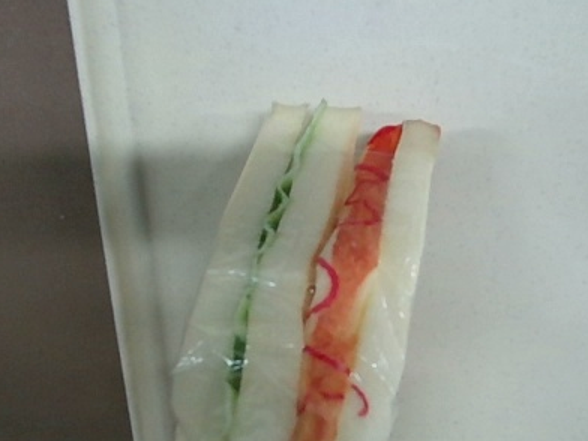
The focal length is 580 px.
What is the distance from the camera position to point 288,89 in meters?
0.195

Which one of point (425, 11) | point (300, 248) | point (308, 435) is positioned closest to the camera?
point (308, 435)

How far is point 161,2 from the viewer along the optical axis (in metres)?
0.194

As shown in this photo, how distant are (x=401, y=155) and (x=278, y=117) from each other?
4.4 centimetres

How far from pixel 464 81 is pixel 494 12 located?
2.4 cm

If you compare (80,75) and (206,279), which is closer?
(206,279)

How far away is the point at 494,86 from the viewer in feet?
0.622

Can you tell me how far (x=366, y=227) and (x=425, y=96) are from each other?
0.075m

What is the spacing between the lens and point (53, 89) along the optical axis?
20.4 cm

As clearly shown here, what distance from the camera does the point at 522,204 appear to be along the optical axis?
0.195 metres

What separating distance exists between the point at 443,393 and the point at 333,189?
4.04 inches

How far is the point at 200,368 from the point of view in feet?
0.397

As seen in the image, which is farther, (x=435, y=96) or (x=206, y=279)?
(x=435, y=96)

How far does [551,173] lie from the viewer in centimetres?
19.2

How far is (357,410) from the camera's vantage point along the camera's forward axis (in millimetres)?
111

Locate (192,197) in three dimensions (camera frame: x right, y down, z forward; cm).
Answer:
(-3.4, -0.8, 20.3)

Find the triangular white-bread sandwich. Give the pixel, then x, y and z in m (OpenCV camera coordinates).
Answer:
(294,330), at (0.000, 0.023, 0.120)

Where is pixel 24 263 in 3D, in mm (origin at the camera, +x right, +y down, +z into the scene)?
(-94, 15, 215)
